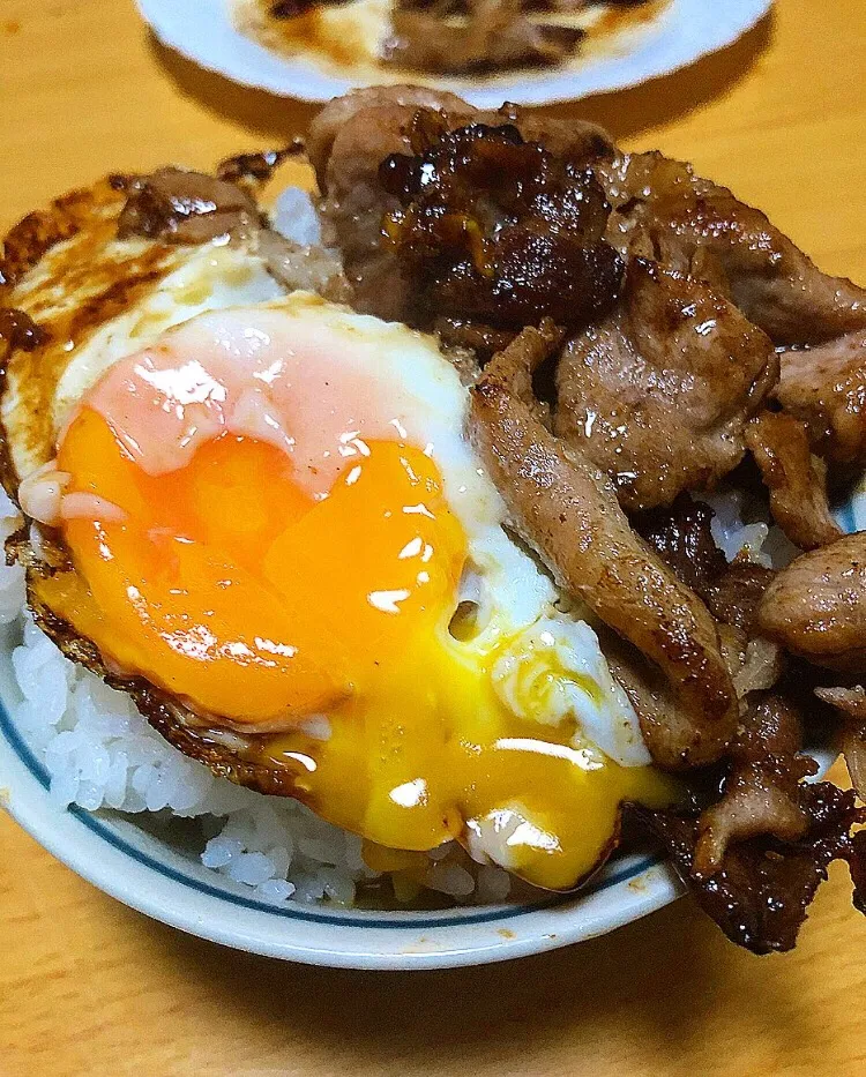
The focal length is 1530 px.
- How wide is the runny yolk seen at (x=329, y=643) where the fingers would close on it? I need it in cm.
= 4.2
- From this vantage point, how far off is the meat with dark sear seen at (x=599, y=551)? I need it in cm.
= 18.7
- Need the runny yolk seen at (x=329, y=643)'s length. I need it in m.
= 0.084
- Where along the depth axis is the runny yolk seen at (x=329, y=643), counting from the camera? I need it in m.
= 0.188
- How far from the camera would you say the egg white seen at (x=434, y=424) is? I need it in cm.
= 20.1
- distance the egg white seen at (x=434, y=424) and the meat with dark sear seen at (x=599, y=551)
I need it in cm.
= 3.0
